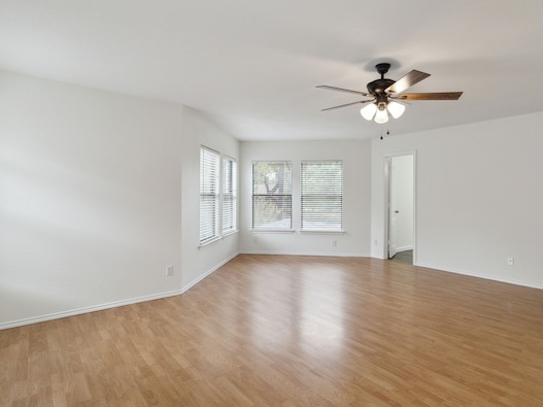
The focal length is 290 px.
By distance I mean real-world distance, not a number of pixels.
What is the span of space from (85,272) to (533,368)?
4.49 m

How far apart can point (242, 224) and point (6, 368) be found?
15.6 ft

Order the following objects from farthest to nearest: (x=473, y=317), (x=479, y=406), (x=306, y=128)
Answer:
1. (x=306, y=128)
2. (x=473, y=317)
3. (x=479, y=406)

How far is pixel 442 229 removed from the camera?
17.4ft

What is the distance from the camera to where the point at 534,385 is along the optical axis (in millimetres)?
2017

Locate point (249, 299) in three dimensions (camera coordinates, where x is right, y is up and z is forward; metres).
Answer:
(-0.28, -1.28, 3.94)

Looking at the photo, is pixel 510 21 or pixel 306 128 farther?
pixel 306 128

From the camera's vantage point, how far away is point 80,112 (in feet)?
11.5

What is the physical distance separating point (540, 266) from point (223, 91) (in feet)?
17.0

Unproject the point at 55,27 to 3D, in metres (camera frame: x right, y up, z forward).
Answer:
(-1.62, 1.33, 2.30)

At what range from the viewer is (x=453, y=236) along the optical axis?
203 inches

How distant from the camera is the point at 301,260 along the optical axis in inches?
245

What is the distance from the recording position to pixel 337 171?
660cm

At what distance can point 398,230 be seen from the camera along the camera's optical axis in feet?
23.3

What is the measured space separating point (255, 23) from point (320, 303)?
316 centimetres

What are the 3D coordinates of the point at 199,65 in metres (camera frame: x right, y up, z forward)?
(-0.69, 1.34, 2.89)

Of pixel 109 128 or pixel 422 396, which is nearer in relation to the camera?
pixel 422 396

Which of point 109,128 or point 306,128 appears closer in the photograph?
point 109,128

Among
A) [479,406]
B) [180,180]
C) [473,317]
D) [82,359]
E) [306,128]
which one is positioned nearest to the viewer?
[479,406]

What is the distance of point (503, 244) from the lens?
4.56 meters

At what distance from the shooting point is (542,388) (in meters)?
1.98

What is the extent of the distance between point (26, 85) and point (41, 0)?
5.39ft

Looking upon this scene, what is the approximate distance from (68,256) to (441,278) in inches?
212
